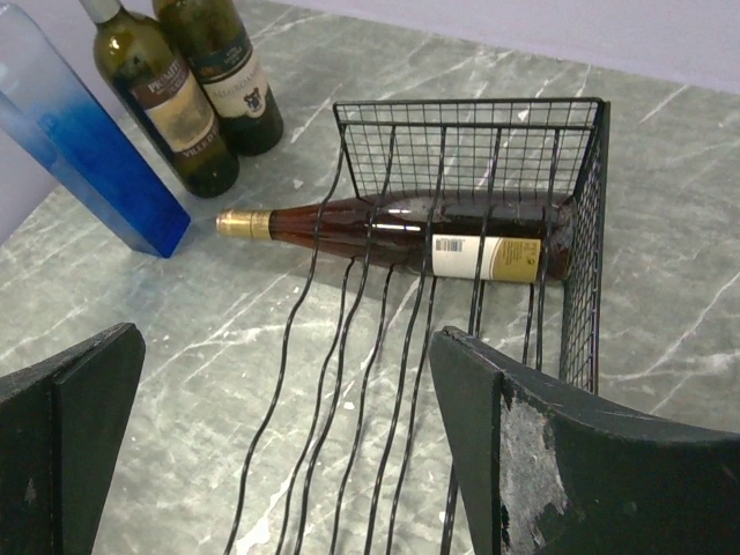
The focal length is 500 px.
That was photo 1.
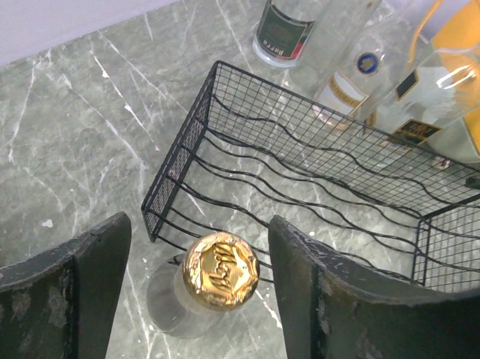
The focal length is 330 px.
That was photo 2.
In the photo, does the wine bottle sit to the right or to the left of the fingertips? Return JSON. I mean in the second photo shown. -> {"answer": "right"}
